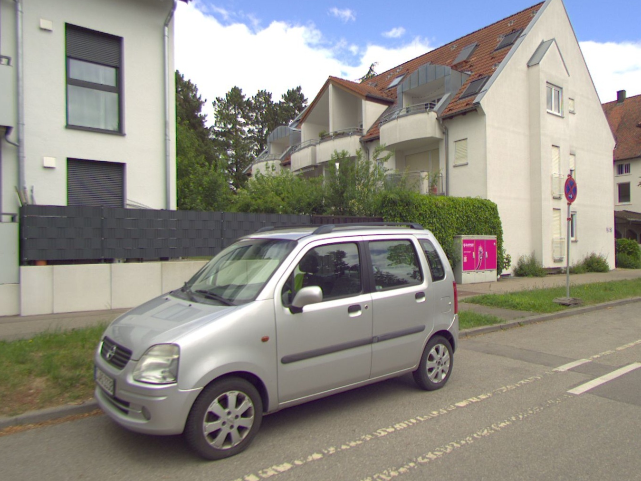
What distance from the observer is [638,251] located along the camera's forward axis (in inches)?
1005

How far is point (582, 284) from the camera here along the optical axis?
14058 millimetres

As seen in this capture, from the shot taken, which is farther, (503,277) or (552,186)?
(552,186)

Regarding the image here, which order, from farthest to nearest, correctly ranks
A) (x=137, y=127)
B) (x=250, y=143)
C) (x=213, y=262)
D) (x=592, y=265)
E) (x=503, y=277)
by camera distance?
(x=250, y=143)
(x=592, y=265)
(x=503, y=277)
(x=137, y=127)
(x=213, y=262)

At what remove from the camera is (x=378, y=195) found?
48.2 feet

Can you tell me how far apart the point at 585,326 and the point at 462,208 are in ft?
27.5

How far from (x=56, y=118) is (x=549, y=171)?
17.7 metres

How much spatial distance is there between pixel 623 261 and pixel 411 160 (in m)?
14.3

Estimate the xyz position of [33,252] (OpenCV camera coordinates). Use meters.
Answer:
(-5.30, 0.21, 9.23)

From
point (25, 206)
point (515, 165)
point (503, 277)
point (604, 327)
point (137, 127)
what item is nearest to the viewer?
point (604, 327)

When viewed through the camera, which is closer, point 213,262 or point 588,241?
point 213,262

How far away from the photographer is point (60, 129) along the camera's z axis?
1053 centimetres

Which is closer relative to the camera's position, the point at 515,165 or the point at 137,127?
the point at 137,127

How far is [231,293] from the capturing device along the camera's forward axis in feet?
12.7

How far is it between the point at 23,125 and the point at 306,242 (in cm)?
878

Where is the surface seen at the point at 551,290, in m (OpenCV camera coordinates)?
(6.09, 1.26, 11.97)

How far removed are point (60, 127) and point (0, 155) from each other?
1.22 meters

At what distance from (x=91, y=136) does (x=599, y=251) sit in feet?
75.2

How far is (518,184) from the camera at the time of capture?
62.2 ft

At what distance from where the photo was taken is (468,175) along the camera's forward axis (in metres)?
18.6

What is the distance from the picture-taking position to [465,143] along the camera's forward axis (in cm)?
1875

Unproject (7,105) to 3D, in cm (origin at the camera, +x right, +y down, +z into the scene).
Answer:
(-578, -242, 924)

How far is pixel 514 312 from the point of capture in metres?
9.03
